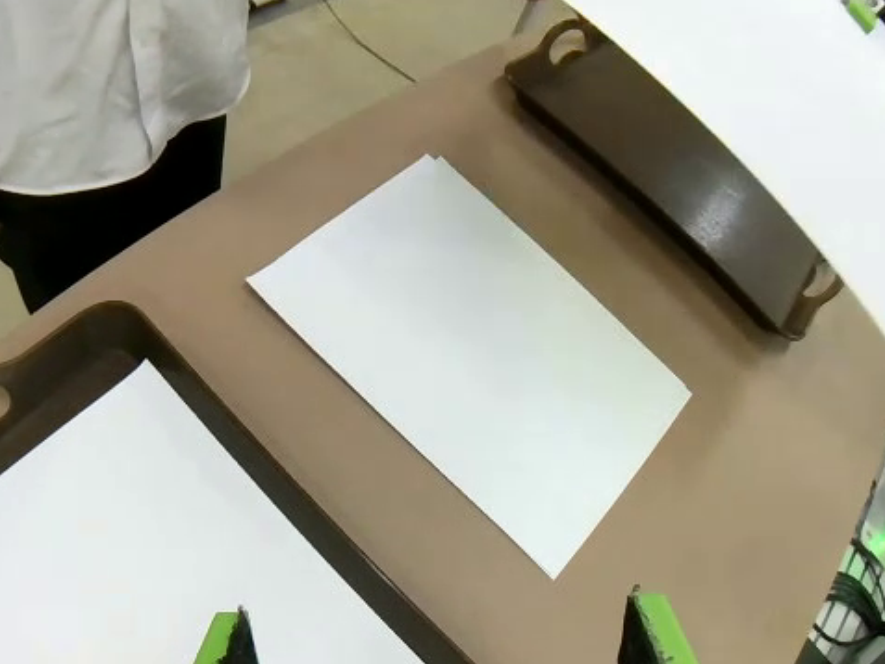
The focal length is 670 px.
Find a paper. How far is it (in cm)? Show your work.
Location: (431, 303)
Edges: (341, 217), (624, 487)
Size in pixels = √((624 − 341)² + (487 − 217)²) = 391 px
True size ≈ 29.9 cm
Distance from the camera = focal length × true size ÷ size in pixels = 670 × 29.9 ÷ 391 = 51.2 cm
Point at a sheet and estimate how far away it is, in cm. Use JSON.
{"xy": [822, 104], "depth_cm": 31.3}
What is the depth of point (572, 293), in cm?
53.7
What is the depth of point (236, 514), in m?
0.398
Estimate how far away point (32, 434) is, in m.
0.382
